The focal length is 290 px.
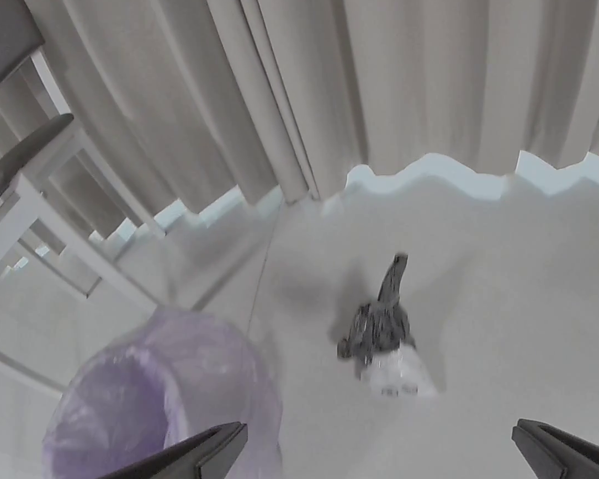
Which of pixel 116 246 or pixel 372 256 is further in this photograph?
pixel 116 246

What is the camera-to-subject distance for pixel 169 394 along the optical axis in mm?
220

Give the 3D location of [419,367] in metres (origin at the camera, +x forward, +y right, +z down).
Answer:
(0.333, 0.156, 0.170)

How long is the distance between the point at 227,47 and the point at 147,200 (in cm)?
57.5

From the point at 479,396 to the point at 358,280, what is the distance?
293mm

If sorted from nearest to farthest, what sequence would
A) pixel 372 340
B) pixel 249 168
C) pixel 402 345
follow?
pixel 372 340 < pixel 402 345 < pixel 249 168

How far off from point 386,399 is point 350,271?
0.829 feet

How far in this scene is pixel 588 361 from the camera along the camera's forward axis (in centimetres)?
26.0

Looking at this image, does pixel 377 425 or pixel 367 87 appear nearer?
pixel 377 425

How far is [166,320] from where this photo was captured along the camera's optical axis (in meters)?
0.30

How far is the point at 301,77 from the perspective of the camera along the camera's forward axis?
50.3 centimetres

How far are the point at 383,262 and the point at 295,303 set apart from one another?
186 millimetres

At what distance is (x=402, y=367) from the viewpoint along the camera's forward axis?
0.33 metres

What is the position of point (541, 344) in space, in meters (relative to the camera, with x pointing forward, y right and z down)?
(0.313, 0.365, 0.153)

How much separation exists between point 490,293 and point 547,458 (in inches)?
17.33

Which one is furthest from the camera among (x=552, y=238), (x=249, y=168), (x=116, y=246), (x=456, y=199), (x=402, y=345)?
(x=116, y=246)

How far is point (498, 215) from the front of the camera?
0.51 m

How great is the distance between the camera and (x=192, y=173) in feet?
2.56

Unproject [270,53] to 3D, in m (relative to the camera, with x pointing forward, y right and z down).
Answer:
(0.478, -0.065, -0.326)

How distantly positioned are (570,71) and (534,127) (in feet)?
0.50

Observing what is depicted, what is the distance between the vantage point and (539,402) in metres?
0.26

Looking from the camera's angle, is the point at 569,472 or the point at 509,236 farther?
the point at 509,236

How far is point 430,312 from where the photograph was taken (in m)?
0.43
